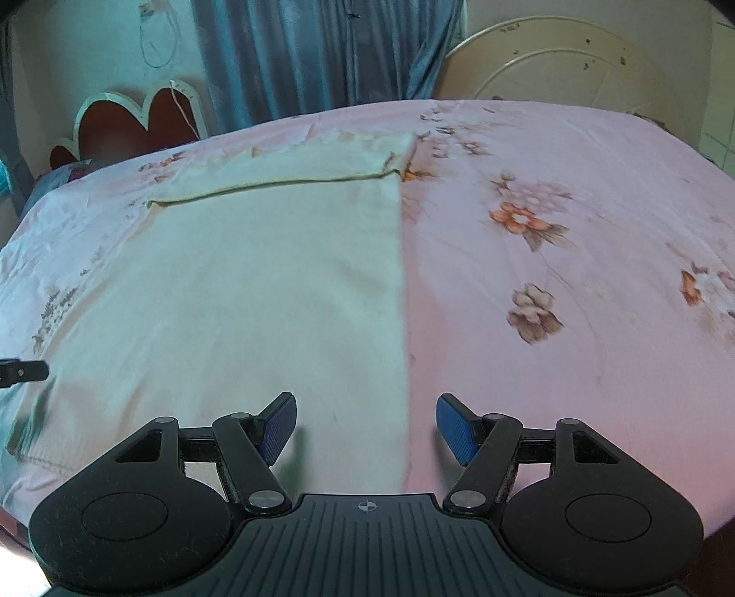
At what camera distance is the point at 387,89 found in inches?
57.87

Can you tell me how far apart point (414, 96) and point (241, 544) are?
1852 millimetres

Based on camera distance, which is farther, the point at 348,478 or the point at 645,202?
the point at 645,202

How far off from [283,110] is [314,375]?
1771 millimetres

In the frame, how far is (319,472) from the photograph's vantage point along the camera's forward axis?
16.0 centimetres

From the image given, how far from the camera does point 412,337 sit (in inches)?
8.54

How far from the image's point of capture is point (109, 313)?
27.2 cm

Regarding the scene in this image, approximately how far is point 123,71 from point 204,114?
26.83 inches

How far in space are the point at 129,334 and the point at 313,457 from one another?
0.673ft

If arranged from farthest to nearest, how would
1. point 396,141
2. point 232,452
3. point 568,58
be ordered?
point 568,58
point 396,141
point 232,452

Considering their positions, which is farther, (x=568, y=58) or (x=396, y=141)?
(x=568, y=58)

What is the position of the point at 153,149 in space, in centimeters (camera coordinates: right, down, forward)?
(-129.3, -101.7, 159.5)

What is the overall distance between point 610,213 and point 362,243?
0.911 feet

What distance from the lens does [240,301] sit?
0.846ft

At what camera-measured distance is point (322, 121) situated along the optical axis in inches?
23.78

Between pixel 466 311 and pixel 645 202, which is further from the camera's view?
pixel 645 202

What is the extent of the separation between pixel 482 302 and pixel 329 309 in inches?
4.23

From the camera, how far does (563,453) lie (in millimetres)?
67

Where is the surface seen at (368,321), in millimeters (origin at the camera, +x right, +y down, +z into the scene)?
(1, 3, 227)

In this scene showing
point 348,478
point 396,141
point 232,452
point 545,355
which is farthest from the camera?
point 396,141

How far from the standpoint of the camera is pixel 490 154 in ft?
1.427

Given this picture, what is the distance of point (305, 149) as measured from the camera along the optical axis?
48.9cm

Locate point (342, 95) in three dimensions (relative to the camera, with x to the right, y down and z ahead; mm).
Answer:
(-123, -1113, 1459)
